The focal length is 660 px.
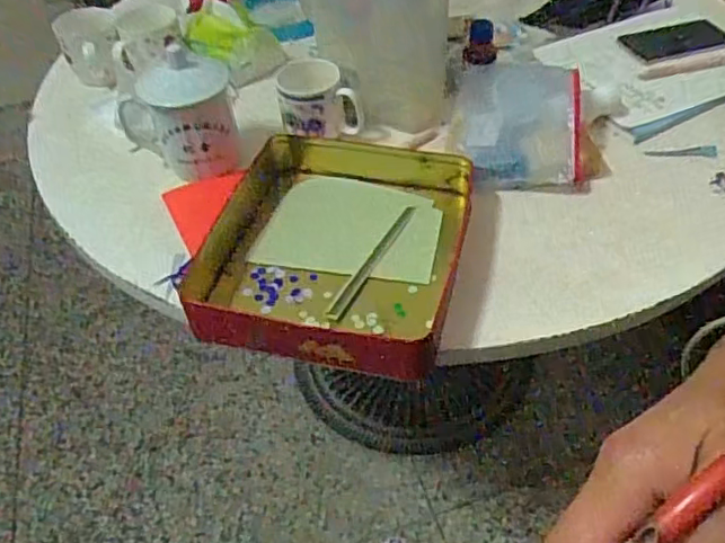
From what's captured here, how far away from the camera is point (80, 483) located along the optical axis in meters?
1.306

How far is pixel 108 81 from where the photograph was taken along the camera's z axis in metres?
0.921

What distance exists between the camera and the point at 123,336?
158.0 centimetres

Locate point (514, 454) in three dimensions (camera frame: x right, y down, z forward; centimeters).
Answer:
(30.5, 36.7, 130.8)

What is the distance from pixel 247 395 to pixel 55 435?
391 millimetres

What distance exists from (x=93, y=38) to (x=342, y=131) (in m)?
0.367

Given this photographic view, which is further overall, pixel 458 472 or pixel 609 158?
pixel 458 472

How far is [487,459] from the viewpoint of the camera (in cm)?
130.8

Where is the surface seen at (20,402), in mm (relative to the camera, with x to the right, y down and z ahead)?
(-731, 282, 1450)

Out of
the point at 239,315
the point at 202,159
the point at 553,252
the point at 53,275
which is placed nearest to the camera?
the point at 239,315

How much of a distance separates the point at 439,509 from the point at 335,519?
196mm

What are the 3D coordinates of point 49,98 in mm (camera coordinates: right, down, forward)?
(-423, -234, 912)

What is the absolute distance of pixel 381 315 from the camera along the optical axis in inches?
24.90

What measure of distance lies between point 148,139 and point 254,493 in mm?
759

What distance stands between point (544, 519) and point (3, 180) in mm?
1909

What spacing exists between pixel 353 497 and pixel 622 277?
2.594 feet

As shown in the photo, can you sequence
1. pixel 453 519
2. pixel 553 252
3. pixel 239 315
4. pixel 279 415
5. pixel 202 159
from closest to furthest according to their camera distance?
pixel 239 315, pixel 553 252, pixel 202 159, pixel 453 519, pixel 279 415

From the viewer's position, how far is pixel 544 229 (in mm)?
714

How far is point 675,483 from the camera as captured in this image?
0.224m

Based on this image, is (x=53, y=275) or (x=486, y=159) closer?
(x=486, y=159)

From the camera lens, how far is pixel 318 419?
1.383m

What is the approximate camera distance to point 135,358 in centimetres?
153.3

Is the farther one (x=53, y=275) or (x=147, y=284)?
(x=53, y=275)
